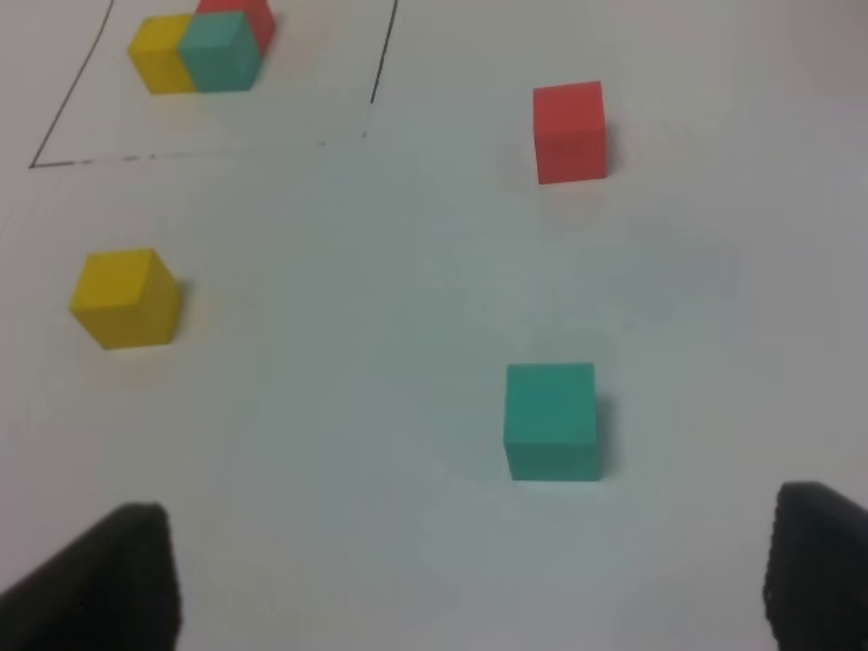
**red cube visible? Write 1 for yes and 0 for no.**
1

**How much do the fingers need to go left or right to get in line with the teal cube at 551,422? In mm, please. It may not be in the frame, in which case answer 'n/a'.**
Right 50 millimeters.

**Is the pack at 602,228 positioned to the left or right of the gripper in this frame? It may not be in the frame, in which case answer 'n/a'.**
n/a

